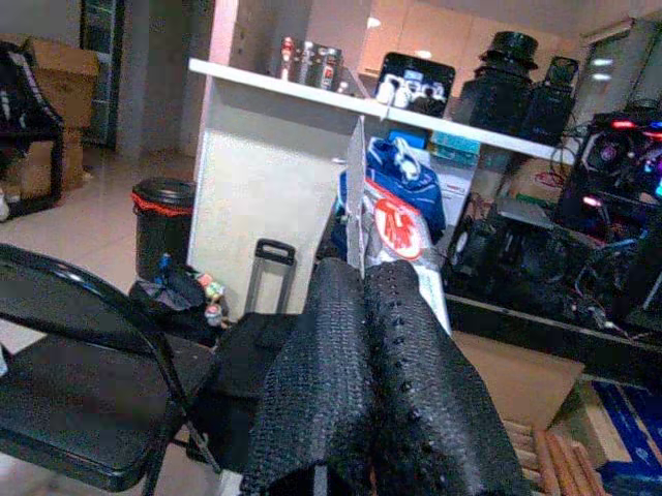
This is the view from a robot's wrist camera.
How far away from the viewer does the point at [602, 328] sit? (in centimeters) 79.2 centimeters
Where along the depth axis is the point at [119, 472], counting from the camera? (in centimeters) 63.5 centimeters
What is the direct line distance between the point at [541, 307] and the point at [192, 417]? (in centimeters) 69.9 centimeters
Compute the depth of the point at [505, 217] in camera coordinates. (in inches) 36.9 inches
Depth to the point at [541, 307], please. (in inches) 32.3 inches
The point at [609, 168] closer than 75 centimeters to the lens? No
